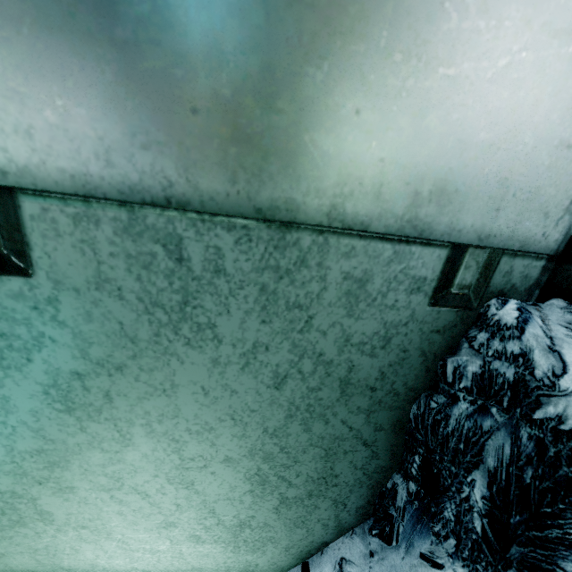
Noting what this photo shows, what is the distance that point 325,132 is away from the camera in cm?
52

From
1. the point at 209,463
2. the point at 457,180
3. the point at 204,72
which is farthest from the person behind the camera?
the point at 209,463

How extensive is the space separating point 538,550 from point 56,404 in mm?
1094

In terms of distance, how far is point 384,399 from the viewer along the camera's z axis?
2.75 ft

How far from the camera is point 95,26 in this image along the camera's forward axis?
0.42 metres

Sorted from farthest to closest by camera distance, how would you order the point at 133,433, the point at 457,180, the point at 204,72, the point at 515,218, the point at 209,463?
the point at 209,463, the point at 133,433, the point at 515,218, the point at 457,180, the point at 204,72

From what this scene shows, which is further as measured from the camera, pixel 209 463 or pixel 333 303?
pixel 209 463

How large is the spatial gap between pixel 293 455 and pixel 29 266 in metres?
0.83

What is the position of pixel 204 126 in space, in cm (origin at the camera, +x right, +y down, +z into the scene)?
(-14, -27, 49)

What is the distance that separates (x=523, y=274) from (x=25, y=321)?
114cm

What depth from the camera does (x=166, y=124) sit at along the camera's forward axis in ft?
1.58

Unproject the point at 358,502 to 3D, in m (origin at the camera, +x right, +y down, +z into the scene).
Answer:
(0.27, 0.79, 1.05)

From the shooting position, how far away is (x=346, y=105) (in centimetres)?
51

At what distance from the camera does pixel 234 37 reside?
1.46ft

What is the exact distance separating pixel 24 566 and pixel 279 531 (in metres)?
0.83

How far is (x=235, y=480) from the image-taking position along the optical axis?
2.94ft

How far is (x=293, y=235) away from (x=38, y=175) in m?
0.46

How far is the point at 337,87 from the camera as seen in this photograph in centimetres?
49

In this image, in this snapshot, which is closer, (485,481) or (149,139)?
(149,139)

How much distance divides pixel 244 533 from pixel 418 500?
0.62 m

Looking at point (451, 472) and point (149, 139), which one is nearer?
point (149, 139)

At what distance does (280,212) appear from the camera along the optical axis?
1.86 feet

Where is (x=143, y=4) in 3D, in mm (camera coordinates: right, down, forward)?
(-207, -409, 415)
